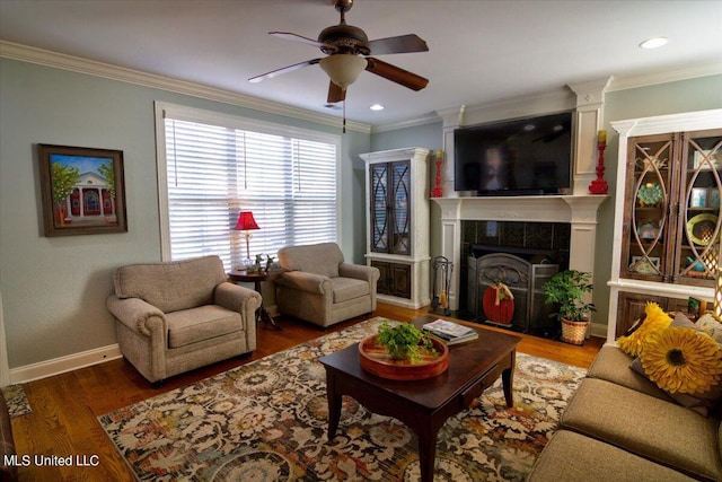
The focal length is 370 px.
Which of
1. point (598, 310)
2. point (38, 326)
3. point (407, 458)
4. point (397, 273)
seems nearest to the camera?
point (407, 458)

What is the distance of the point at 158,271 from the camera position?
3391 millimetres

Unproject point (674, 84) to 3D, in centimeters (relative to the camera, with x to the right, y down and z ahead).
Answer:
(285, -143, 339)

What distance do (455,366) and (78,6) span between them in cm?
308

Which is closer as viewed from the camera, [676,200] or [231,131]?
[676,200]

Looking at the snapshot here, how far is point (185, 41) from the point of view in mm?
2715

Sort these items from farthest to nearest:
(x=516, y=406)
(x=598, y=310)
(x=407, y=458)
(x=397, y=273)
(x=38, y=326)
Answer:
(x=397, y=273) → (x=598, y=310) → (x=38, y=326) → (x=516, y=406) → (x=407, y=458)

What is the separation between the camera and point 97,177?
3.23m

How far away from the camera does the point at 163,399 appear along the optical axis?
2693mm

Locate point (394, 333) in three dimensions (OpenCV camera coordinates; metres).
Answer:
(0.18, 0.51, 2.07)

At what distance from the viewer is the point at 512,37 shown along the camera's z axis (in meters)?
2.68

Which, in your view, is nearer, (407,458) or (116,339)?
(407,458)

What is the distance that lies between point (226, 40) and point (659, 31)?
304 centimetres

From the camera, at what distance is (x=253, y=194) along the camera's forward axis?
4402 millimetres

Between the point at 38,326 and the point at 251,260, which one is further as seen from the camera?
the point at 251,260

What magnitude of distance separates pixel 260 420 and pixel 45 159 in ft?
8.65

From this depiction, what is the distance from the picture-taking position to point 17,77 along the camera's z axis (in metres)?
2.83

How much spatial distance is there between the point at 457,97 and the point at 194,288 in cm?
344

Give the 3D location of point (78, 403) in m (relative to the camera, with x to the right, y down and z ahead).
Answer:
(-2.01, 1.16, 2.65)

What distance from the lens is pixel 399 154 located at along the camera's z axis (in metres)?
4.91

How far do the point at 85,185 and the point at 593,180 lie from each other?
4.75m

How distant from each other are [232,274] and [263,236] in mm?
779

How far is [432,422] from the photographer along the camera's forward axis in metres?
1.73
